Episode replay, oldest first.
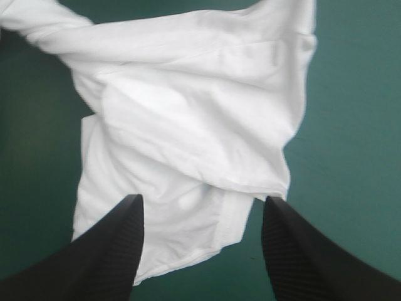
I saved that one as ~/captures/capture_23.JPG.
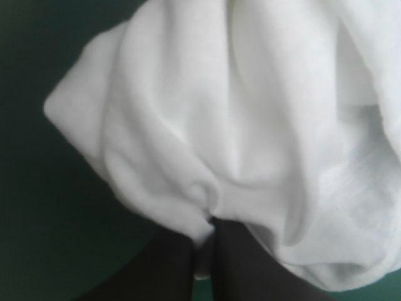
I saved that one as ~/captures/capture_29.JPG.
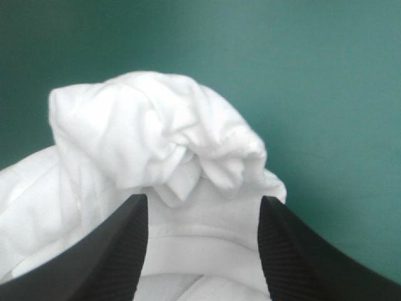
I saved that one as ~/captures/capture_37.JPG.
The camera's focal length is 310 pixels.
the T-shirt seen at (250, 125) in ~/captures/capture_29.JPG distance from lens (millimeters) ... 87
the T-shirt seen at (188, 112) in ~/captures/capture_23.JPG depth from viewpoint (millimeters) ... 296
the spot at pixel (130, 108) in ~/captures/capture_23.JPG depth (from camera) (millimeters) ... 289
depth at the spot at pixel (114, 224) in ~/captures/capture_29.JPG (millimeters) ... 114
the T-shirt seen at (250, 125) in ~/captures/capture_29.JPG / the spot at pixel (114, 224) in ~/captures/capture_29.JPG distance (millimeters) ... 64
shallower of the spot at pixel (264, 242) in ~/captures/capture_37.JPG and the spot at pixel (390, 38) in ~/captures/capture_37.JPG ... spot at pixel (264, 242) in ~/captures/capture_37.JPG
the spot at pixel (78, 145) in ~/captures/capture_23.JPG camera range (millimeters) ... 310
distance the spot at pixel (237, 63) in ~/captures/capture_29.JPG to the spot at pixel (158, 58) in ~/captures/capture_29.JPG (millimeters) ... 21
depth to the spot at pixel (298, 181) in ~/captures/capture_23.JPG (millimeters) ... 293
